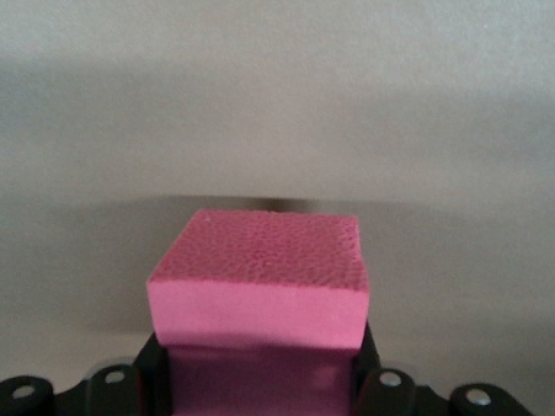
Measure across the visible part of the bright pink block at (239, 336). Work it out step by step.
Physical size ~ 5.5 cm
Edges: (158, 336), (362, 336)
Size in the image = 362 - 158 = 204 px
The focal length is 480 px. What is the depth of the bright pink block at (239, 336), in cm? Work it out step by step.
Distance from the camera = focal length * physical size / size in the image = 480 * 5.5 / 204 = 12.9 cm
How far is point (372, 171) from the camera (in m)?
0.211
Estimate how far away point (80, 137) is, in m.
0.202
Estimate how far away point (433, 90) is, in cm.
20.4
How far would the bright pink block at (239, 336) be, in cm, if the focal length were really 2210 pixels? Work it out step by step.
Distance from the camera = focal length * physical size / size in the image = 2210 * 5.5 / 204 = 59.6 cm
